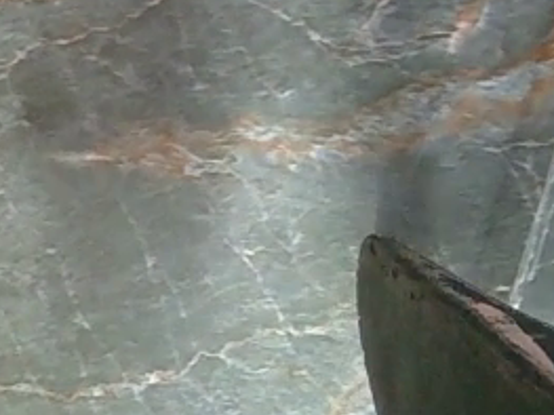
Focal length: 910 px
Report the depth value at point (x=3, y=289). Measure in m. 0.196 m
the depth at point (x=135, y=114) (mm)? 167 mm
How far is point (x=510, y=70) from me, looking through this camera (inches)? 5.5 in
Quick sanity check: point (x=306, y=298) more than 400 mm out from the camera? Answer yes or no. no
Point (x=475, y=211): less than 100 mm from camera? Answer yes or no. no
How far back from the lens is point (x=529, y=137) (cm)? 14.3 cm
